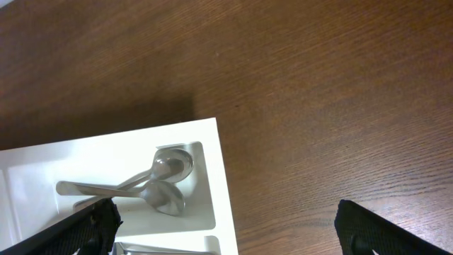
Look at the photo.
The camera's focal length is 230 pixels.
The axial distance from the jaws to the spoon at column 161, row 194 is 14.5 cm.
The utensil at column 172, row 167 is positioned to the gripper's left.
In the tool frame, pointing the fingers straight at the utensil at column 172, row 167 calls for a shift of 6.3 cm left and 8.6 cm down.
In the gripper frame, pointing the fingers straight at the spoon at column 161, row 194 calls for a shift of 7.7 cm left and 11.8 cm down.
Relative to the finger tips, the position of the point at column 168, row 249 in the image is lower.
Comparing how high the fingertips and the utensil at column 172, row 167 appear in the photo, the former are lower.
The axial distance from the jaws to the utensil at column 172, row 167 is 15.6 cm.
